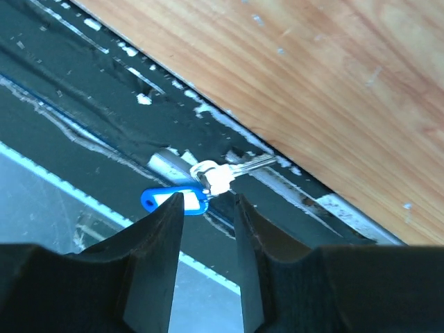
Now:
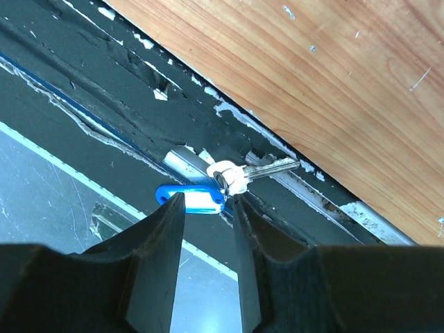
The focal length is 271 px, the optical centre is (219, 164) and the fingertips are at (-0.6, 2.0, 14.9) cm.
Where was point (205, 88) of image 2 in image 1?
[186, 91]
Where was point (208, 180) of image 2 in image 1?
[191, 181]
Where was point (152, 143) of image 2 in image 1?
[137, 147]
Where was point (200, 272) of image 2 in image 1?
[186, 279]
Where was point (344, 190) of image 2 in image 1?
[318, 183]
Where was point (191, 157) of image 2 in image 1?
[174, 159]
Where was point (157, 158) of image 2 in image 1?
[141, 162]
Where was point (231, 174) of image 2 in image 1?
[214, 173]
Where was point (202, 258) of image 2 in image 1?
[188, 263]
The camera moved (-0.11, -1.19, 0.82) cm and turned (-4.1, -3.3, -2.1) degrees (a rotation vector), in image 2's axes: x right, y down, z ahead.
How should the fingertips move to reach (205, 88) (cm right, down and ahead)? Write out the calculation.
In image 1: (186, 91)
Lens distortion: small
Corrected for the turn = (186, 91) rotated by (4.1, 3.3, 2.1) degrees = (204, 69)
Parallax in y = 69 - 88 = -19 px
Pixels from centre = 69 - 164 = -95 px
Depth = (focal length × move down - pixels from centre × move ahead) / parallax = (271 × (-1.19) - (-95) × 0.82) / (-19) = (-322.49 - (-77.9)) / (-19) = -244.59 / (-19) = 12.9 cm
Right of the camera = (x - centre x) × depth / focal length = (205 - 219) × 12.9 / 271 = -0.7 cm
Down from the camera = (y - centre y) × depth / focal length = (88 - 164) × 12.9 / 271 = -3.6 cm
From the fingertips = (right, down, depth) - fingertips = (-0.7, -3.6, 12.9) - (-0.6, 2.0, 14.9) = (-0.1, -5.6, -2.0) cm
Between the fingers? no
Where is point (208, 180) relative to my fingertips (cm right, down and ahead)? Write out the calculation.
In image 1: (191, 181)
Lens distortion: small
Corrected for the turn = (191, 181) rotated by (4.1, 3.3, 2.1) degrees = (206, 161)
Parallax in y = 161 - 180 = -19 px
Pixels from centre = 161 - 164 = -3 px
Depth = (focal length × move down - pixels from centre × move ahead) / parallax = (271 × (-1.19) - (-3) × 0.82) / (-19) = (-322.49 - (-2.46)) / (-19) = -320.03 / (-19) = 16.8 cm
Right of the camera = (x - centre x) × depth / focal length = (208 - 219) × 16.8 / 271 = -0.7 cm
Down from the camera = (y - centre y) × depth / focal length = (180 - 164) × 16.8 / 271 = 1.0 cm
From the fingertips = (right, down, depth) - fingertips = (-0.7, 1.0, 16.8) - (-0.6, 2.0, 14.9) = (-0.1, -1.0, 1.9) cm
Between the fingers? no
